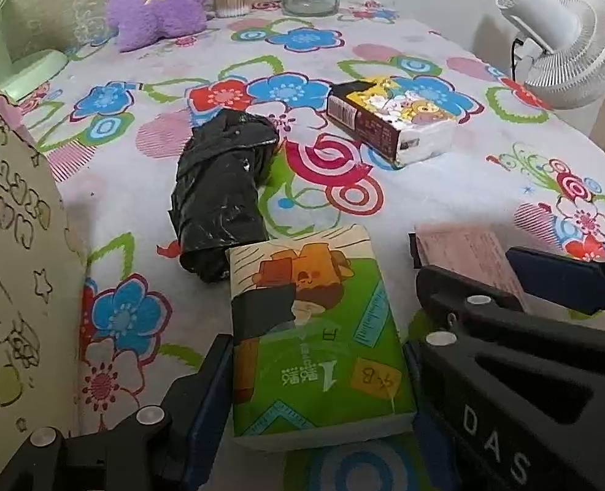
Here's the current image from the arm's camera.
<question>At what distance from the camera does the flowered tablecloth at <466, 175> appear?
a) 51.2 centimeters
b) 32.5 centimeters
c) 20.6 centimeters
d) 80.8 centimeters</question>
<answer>c</answer>
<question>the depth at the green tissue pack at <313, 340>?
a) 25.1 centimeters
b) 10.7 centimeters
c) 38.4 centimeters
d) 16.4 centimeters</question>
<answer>b</answer>
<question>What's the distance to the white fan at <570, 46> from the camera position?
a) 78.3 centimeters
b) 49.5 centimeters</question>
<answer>b</answer>
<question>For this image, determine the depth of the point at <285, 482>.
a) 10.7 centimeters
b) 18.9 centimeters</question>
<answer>a</answer>
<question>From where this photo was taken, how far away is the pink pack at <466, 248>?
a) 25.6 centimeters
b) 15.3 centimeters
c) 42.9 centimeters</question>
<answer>b</answer>
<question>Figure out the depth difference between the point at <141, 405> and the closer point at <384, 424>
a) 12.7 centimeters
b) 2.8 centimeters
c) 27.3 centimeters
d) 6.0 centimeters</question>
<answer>b</answer>
